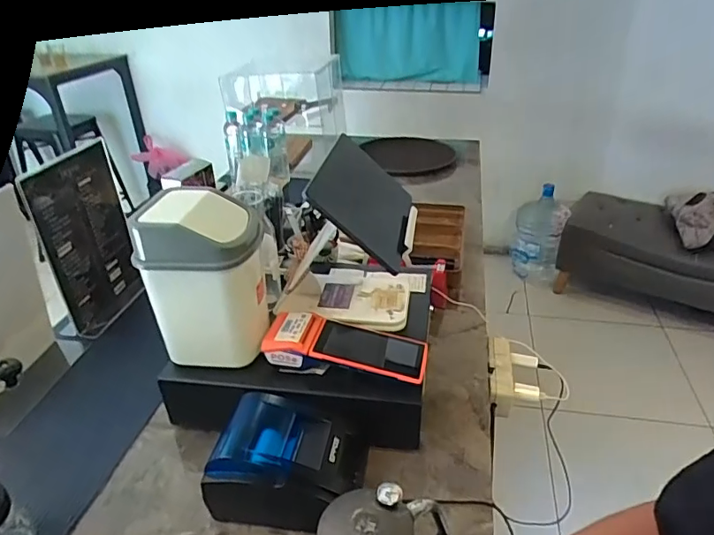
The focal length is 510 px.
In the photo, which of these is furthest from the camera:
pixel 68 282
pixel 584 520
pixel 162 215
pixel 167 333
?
pixel 584 520

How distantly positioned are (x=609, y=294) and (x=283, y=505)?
232.6 cm

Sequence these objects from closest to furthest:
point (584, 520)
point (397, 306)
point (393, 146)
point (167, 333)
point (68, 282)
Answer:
1. point (167, 333)
2. point (397, 306)
3. point (68, 282)
4. point (393, 146)
5. point (584, 520)

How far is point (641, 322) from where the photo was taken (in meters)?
2.376

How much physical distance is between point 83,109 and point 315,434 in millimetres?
2463

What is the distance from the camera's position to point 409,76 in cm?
209.8

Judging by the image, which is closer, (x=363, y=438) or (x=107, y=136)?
(x=363, y=438)

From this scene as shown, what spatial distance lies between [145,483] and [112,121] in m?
2.316

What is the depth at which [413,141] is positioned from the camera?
1.666m

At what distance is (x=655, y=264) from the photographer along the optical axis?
90.52 inches

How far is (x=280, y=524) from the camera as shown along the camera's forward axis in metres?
0.612

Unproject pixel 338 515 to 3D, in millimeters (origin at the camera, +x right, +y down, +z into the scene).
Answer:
(-17, 237, 491)

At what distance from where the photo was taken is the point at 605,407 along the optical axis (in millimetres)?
2007

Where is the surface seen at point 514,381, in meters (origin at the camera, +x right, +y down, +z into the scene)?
(0.270, 0.196, 0.868)

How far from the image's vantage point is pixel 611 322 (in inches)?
94.43

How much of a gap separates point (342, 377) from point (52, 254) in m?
0.543

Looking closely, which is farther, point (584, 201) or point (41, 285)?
point (584, 201)

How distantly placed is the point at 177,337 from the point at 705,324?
240.0 centimetres

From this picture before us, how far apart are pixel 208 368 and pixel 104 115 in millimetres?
2264

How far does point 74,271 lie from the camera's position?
0.919m

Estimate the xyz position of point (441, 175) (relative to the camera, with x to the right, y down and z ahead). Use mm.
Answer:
(258, -282, 1556)

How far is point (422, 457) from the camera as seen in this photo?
690mm

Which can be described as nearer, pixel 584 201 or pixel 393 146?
pixel 393 146
